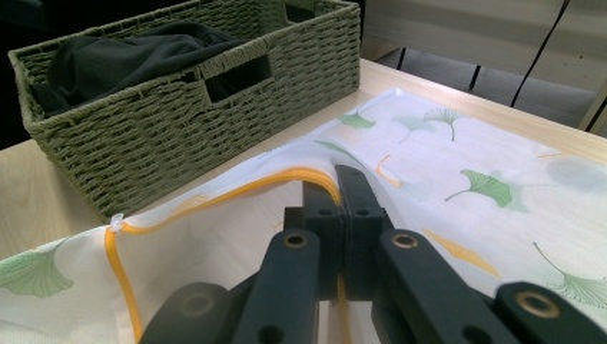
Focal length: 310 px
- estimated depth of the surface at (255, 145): 39 cm.
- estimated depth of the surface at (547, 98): 132 cm.
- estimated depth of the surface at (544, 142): 34 cm.
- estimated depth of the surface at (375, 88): 46 cm.
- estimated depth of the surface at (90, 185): 28 cm.
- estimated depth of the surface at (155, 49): 30 cm.
